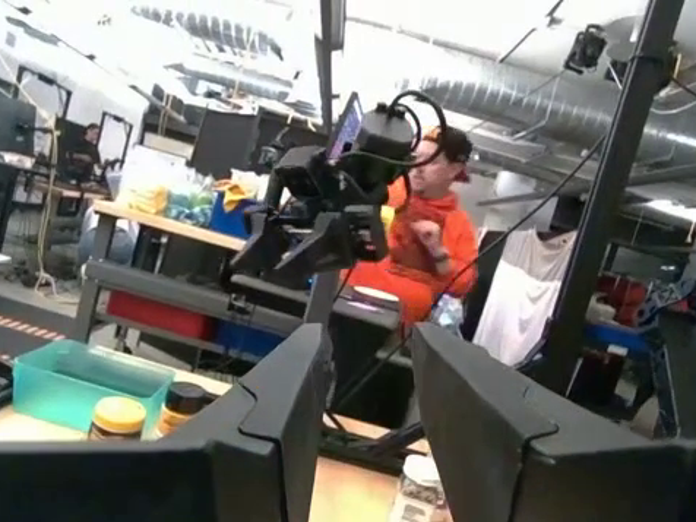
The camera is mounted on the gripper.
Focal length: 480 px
> Approach-axis distance from fingertips to the yellow lid at x=117, y=411, please. I need it in centimeters. Roughly is fine.
roughly 29 centimetres
> What left-right and up-down translation of the end effector aligns it with the yellow lid at x=117, y=411, leaving depth alone in centimeters? Roughly is fine.
left 21 centimetres, down 23 centimetres
